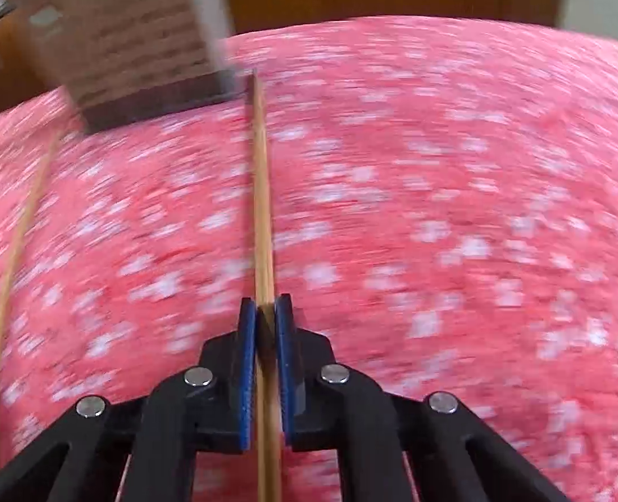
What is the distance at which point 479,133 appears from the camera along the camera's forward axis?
0.593 feet

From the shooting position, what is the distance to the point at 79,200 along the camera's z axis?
178 millimetres

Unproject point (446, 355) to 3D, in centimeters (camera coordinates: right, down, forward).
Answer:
(5.1, 3.9, 11.7)

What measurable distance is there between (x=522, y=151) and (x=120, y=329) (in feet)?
0.74

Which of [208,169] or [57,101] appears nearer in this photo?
[208,169]

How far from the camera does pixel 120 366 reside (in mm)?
123

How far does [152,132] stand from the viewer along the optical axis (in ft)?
0.68

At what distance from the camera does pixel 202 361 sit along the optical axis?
0.09 m

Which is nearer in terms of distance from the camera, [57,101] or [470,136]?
[470,136]

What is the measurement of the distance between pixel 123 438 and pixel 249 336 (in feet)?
0.15

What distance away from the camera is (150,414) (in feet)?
0.21

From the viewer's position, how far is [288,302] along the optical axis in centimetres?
11.6

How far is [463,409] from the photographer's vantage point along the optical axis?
0.07 metres

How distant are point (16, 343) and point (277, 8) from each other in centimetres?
136.6

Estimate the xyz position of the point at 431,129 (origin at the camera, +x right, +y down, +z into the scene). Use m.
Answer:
(0.072, -0.068, 0.185)

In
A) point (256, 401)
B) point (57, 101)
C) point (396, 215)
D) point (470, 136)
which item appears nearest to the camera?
point (256, 401)

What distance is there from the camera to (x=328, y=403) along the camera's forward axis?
0.08 metres

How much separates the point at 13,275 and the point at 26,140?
167 mm

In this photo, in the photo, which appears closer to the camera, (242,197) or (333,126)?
(242,197)

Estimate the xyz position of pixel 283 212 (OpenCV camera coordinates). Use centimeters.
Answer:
(-1.2, -1.8, 16.0)

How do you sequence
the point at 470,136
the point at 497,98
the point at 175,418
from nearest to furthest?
the point at 175,418, the point at 470,136, the point at 497,98

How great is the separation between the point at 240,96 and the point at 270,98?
2.3cm

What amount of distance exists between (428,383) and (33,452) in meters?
0.12
